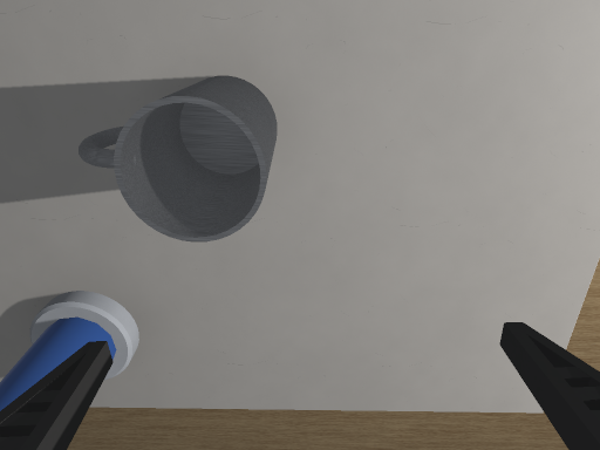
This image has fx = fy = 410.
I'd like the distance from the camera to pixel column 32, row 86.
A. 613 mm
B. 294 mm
B. 294 mm
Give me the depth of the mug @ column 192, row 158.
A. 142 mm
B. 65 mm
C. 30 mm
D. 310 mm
D. 310 mm
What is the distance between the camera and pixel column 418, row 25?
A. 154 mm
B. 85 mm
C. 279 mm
C. 279 mm
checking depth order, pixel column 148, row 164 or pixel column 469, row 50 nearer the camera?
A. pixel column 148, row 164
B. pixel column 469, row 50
A. pixel column 148, row 164
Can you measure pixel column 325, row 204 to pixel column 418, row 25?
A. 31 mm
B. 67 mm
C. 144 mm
C. 144 mm
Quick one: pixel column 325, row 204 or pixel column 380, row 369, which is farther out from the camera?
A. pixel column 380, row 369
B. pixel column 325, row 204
A. pixel column 380, row 369
